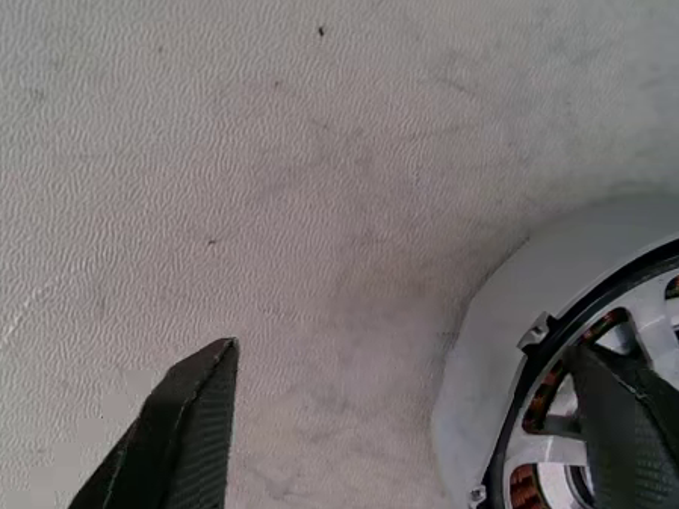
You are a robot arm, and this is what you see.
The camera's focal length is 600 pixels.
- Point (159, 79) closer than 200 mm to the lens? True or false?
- True.
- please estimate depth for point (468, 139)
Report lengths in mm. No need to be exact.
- ~116 mm.
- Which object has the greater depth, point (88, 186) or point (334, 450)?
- Point (334, 450).
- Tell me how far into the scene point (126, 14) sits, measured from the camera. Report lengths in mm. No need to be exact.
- ~98 mm.
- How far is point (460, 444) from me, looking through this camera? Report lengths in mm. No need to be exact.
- ~117 mm.
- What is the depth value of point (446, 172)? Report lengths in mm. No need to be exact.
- ~117 mm.
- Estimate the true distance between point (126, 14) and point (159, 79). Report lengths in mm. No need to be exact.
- ~11 mm.
